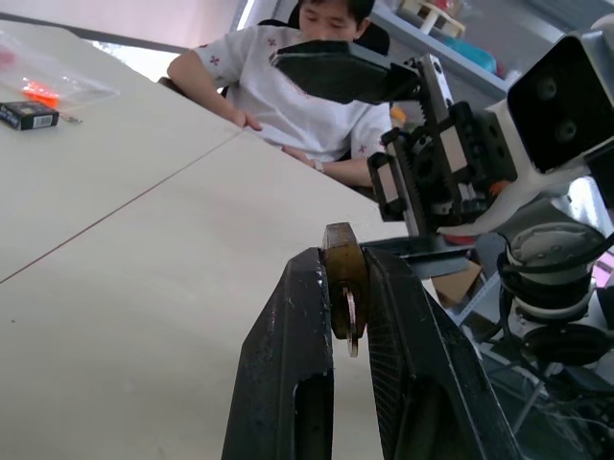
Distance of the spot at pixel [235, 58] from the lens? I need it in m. About 0.932 m.
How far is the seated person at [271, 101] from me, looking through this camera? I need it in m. About 0.941 m.
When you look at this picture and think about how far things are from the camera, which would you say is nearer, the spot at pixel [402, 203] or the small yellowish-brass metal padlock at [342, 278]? The small yellowish-brass metal padlock at [342, 278].
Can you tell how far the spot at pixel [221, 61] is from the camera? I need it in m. About 0.925 m.
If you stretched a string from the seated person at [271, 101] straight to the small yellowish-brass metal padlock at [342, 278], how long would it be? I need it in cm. About 92.0 cm.
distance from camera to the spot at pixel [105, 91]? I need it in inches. About 21.2 in.
